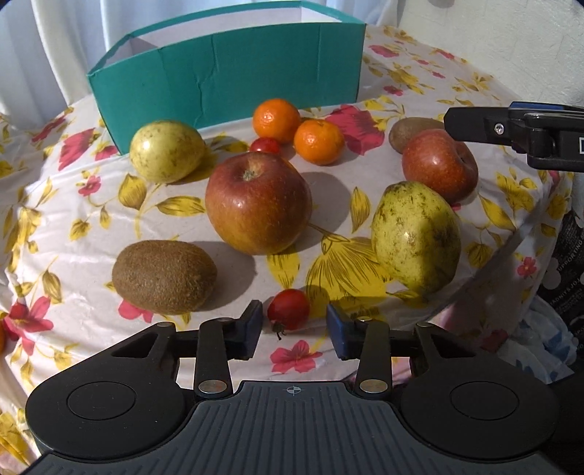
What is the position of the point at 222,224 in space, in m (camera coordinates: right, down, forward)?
(-0.042, -0.010, 0.160)

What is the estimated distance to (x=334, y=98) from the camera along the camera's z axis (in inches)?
11.20

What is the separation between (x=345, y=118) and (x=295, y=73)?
0.252 ft

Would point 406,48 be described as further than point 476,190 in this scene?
Yes

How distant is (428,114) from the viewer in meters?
0.304

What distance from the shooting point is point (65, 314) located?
6.29 inches

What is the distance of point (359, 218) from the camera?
209 millimetres

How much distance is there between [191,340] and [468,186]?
0.702 feet

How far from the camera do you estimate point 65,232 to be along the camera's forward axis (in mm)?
202

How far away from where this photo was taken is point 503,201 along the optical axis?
223 millimetres

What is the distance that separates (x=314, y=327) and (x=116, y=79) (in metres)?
0.271

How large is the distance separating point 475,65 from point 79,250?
81.4cm

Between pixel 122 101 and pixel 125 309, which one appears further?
pixel 122 101

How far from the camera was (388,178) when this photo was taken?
233 millimetres

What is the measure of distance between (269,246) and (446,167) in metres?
0.143

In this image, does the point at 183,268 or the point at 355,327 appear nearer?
the point at 355,327

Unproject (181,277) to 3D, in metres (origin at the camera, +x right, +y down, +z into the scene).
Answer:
(-0.061, 0.020, 0.142)

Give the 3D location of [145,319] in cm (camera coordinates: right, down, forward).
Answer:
(-10.1, 5.4, 16.4)

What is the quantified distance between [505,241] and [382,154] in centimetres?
14.9

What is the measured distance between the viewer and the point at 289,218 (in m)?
0.159

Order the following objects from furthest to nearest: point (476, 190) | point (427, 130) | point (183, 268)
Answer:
point (476, 190)
point (427, 130)
point (183, 268)

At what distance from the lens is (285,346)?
158 mm

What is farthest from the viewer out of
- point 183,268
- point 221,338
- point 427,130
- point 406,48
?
point 406,48
